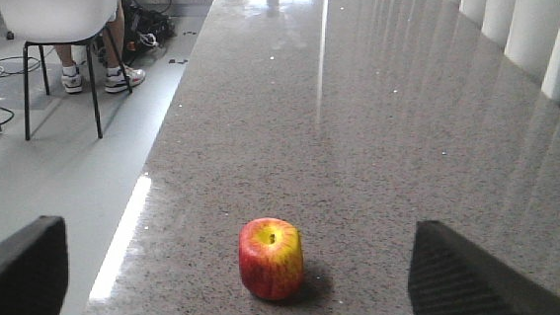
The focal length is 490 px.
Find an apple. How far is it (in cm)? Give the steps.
Pixel: (270, 246)
Edge pixels: (271, 218), (271, 299)
Size in the image = 299 - 218 = 81 px
Actual size ≈ 7.8 cm
Distance = focal length * actual size / size in the image = 490 * 7.8 / 81 = 47.2 cm
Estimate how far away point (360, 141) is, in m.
0.746
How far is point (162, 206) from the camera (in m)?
0.625
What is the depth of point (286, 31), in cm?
118.9
